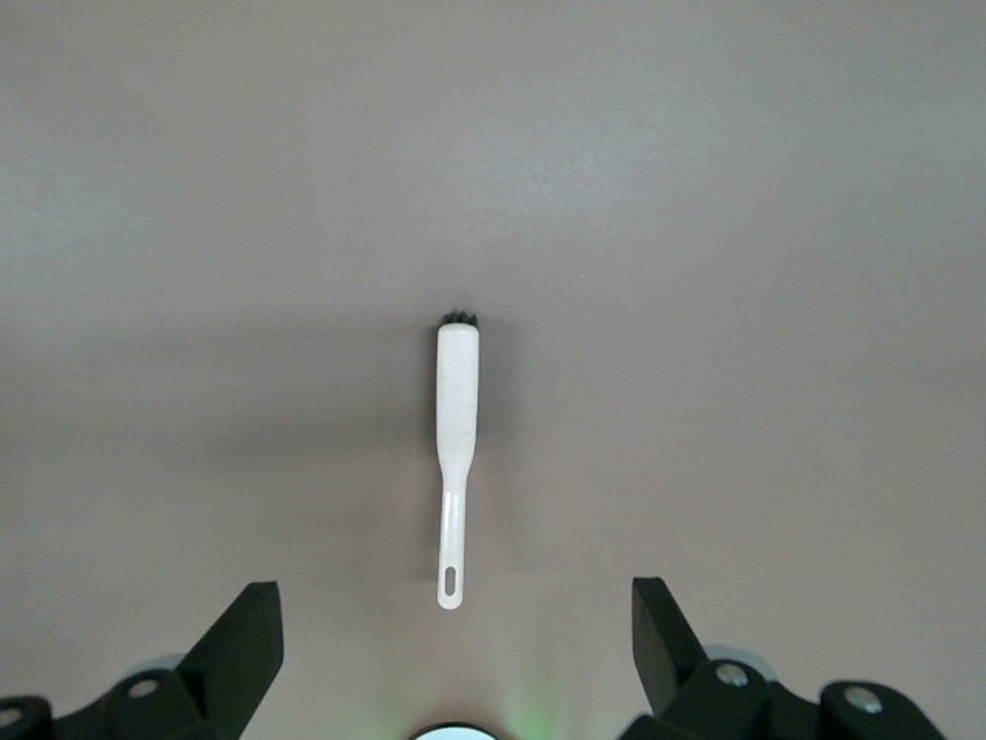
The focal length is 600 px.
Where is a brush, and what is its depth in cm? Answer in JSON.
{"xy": [456, 447], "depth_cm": 58.1}
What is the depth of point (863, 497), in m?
0.661
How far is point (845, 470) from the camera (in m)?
0.653
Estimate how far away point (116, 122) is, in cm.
54.6
